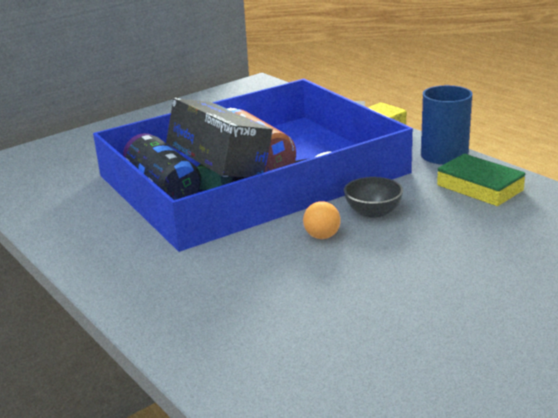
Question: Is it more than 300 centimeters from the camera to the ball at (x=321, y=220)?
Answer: nope

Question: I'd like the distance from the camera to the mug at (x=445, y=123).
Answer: The mug at (x=445, y=123) sits about 124.7 centimeters away.

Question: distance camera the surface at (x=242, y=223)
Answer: Its depth is about 112.1 centimeters.

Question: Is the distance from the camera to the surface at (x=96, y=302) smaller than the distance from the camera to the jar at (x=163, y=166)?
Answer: yep

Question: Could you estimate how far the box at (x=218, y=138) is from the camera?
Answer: It's roughly 111.8 centimeters from the lens.

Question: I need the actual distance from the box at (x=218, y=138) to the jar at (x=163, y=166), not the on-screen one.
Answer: 10.3 centimeters

